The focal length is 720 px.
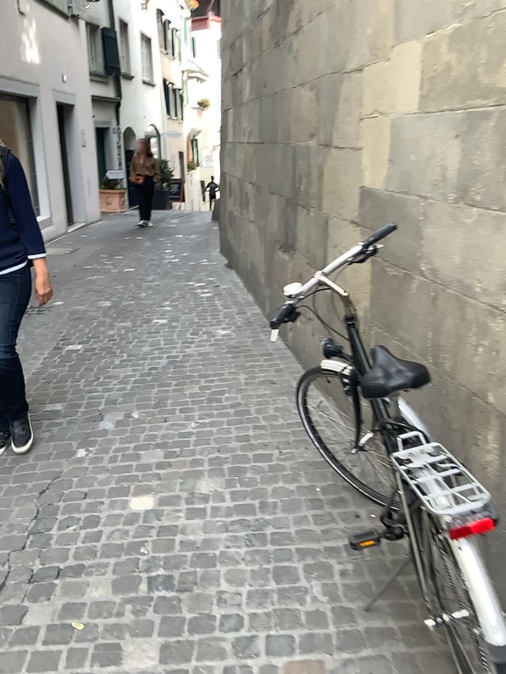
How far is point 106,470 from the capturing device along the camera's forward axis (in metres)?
3.30

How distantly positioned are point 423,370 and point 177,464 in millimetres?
1766

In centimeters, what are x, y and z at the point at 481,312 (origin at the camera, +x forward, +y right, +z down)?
(229, 72, -8)

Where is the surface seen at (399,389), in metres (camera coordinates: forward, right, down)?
(1.76, 0.36, 0.13)

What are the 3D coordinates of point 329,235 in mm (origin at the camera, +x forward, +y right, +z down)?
(3841, 405, -544)

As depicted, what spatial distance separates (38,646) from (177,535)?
0.68 m

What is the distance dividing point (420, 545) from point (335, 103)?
2551 mm

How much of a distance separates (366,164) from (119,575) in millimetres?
1999

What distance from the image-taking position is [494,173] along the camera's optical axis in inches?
84.9

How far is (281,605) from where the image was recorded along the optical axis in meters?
2.32

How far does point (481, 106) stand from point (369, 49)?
1120 millimetres

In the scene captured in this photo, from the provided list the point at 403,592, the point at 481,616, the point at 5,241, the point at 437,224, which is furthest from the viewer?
the point at 5,241

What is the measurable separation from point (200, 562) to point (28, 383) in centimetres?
241

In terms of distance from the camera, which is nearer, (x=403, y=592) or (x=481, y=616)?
(x=481, y=616)

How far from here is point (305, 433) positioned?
352 cm

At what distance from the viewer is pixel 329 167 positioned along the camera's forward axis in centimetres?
383

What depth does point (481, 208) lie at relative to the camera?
2.25 meters

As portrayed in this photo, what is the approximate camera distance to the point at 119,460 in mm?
3396

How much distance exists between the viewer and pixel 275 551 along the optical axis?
261cm

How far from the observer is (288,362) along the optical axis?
179 inches

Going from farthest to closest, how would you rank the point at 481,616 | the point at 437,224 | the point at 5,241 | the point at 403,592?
the point at 5,241, the point at 437,224, the point at 403,592, the point at 481,616

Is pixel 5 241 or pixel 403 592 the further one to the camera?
pixel 5 241
